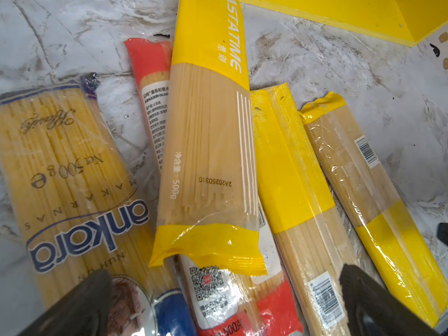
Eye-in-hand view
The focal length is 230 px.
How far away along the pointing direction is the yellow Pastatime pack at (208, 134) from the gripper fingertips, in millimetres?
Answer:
I'd say 110 mm.
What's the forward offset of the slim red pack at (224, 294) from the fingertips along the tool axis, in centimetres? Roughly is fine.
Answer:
Roughly 5 cm.
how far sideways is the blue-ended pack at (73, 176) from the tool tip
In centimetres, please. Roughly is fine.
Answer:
10 cm left.
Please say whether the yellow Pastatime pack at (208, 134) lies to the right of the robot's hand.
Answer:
no
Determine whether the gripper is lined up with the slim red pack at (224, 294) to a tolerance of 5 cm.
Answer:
no
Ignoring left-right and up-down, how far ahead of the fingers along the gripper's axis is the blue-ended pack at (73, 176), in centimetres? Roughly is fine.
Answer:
Estimated 8 cm.
